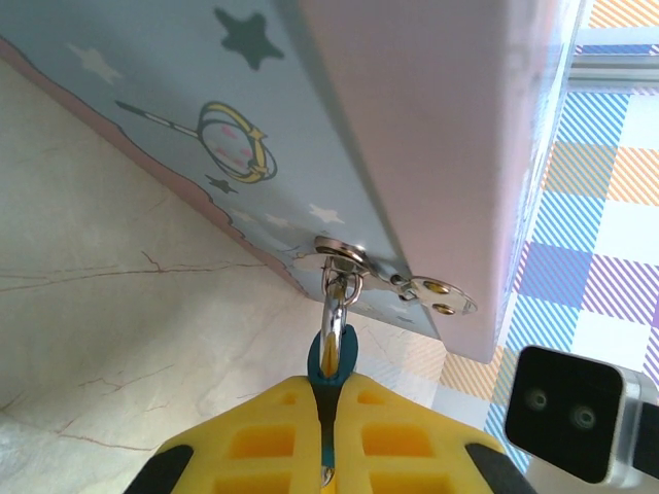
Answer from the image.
Does sliding the hasp at (346, 253) across to the tin at (412, 124) bring it closer to the camera or take it farther from the camera? closer
Which way does the tin at (412, 124) have to go in the picture to reach the hasp at (346, 253)? Up or down? down
Is the silvery shackle at (335, 309) beyond a 1 centimeter straight-line reach from the fingertips of the gripper? Yes or no? yes
